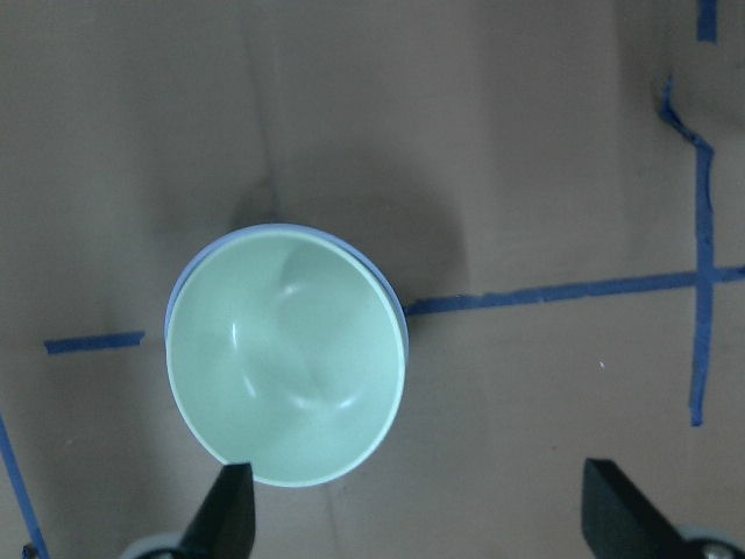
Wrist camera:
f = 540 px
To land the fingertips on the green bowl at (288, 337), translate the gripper 2.7 inches left, 0.2 inches up and 7.2 inches forward.
